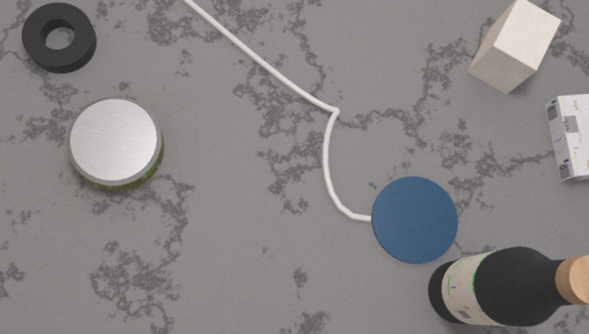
What's the distance from my viewpoint to the box @ (514, 46)? Reply in plain English. -> Roughly 59.8 cm.
Please estimate how far the bottle @ (508, 287) lies from the point at (490, 5). Reply in plain English. -> My estimate is 35.6 cm.
Measure the point at (441, 279) to the coaster @ (415, 220), straight line. Reply in plain English. -> The distance is about 6.8 cm.
What's the 3D distance the box @ (514, 46) to the point at (476, 331)? Reply in plain English. -> The distance is about 27.6 cm.
Please report the distance between the lens and the point at (180, 247). Reply in plain English. -> 58.9 cm or so.
